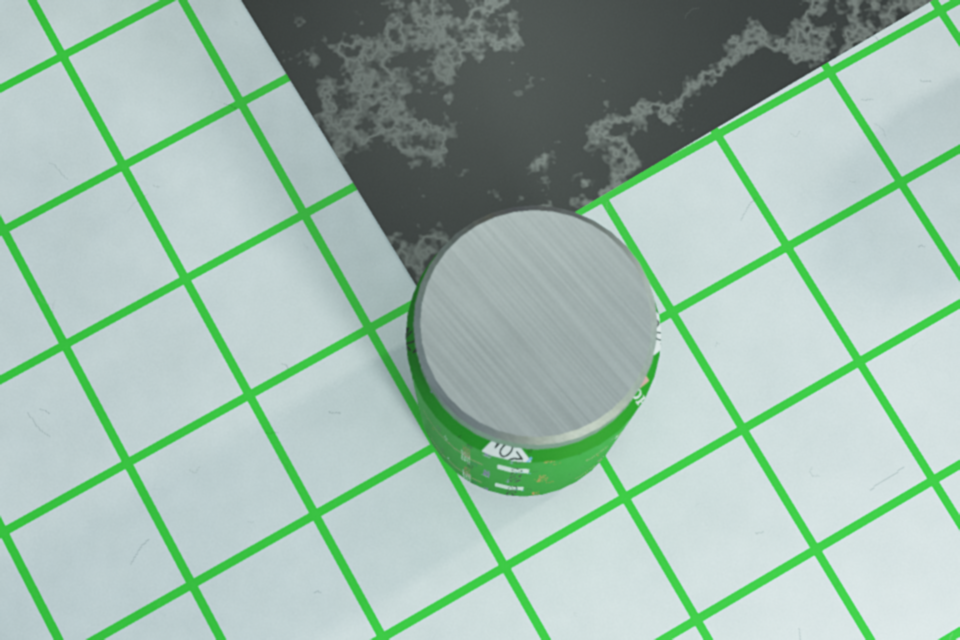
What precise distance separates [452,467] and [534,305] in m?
0.132

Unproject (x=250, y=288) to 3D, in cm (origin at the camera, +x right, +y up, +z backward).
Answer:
(-8.5, 1.2, -61.2)

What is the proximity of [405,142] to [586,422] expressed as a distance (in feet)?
0.641

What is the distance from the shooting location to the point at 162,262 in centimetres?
61.4

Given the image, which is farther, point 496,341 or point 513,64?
point 513,64

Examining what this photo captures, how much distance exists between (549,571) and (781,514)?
87mm

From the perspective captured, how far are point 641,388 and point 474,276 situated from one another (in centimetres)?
6.0

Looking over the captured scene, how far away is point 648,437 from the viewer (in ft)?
1.974

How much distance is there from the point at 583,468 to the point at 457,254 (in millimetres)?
107

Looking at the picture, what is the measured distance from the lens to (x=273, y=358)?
23.89 inches

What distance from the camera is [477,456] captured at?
50.0cm

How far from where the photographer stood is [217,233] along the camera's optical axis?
0.616m

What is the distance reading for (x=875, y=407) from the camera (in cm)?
60.4

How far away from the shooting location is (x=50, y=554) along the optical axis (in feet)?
1.944

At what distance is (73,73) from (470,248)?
0.754 ft

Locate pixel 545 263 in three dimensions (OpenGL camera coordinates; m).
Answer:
(0.019, 0.016, -0.472)

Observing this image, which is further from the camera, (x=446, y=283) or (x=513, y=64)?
(x=513, y=64)

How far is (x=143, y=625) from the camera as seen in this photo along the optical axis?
0.588 meters

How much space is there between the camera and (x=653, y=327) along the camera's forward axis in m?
0.469

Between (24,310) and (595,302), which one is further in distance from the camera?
(24,310)

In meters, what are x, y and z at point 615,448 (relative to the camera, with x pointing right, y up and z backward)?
(0.049, -0.047, -0.601)
